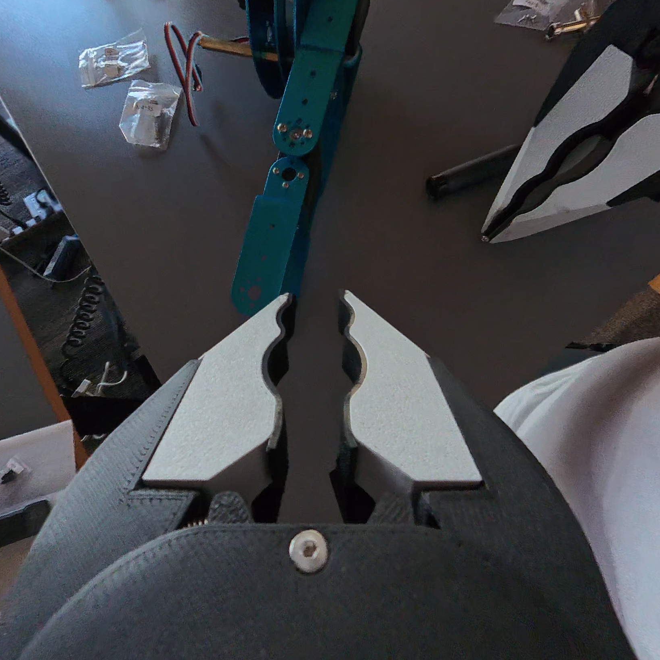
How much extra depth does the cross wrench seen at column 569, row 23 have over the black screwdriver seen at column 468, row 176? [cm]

Depth difference is 3.8cm.

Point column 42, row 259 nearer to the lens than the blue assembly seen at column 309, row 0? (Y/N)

N.

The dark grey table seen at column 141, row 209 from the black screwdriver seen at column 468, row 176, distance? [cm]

roughly 24.0cm

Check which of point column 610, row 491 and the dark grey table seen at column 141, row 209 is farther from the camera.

I'd go with the dark grey table seen at column 141, row 209.

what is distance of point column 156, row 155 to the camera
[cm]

I'd estimate 25.1cm.

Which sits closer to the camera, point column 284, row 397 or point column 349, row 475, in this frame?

Point column 349, row 475 is in front.

